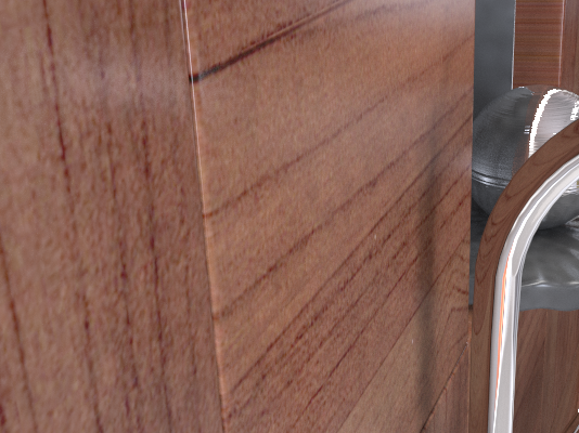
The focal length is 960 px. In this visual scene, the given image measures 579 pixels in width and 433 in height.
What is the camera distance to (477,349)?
0.41m

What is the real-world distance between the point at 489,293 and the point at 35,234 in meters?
0.25

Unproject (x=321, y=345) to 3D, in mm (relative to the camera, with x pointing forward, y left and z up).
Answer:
(361, -12, -49)

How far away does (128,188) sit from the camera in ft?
0.74

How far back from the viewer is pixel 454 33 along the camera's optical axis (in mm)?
495

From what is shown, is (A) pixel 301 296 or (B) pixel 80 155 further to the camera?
(A) pixel 301 296

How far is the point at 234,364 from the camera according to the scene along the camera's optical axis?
0.29m

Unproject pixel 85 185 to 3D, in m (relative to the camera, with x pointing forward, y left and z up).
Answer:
(0.21, 0.04, 0.01)

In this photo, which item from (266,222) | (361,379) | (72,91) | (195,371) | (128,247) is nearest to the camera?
(72,91)

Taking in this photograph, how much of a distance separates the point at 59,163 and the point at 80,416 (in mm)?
59

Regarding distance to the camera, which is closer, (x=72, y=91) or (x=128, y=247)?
(x=72, y=91)

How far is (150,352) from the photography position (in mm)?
242

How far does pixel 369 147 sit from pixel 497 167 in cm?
30

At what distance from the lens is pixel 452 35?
1.61ft

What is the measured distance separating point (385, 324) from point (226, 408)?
159 millimetres

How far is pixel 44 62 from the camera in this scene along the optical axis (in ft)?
0.63

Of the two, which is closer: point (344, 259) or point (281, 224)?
point (281, 224)

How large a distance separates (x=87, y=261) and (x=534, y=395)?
761mm

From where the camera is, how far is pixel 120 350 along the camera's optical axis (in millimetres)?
229

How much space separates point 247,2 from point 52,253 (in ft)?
0.35

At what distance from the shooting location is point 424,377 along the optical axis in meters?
0.51

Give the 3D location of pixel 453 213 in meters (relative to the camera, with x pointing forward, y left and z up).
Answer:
(0.53, -0.09, 0.00)

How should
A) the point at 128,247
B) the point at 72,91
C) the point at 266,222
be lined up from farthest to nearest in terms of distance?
1. the point at 266,222
2. the point at 128,247
3. the point at 72,91
